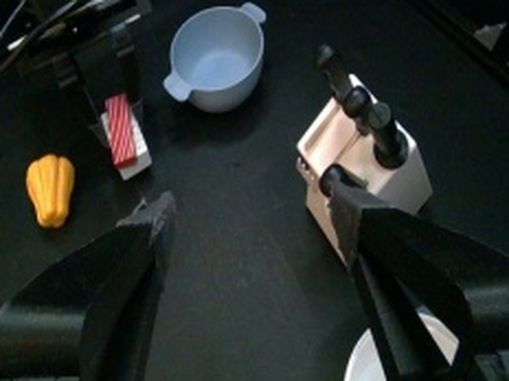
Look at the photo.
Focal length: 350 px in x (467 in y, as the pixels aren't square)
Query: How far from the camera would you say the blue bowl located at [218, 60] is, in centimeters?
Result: 52.2 centimeters
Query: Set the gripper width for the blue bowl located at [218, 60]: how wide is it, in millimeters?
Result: 132 millimeters
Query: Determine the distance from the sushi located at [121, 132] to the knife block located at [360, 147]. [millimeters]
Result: 281 millimeters
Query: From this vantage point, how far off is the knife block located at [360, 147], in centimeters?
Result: 31.8 centimeters
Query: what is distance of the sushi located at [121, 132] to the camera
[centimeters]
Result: 42.9 centimeters
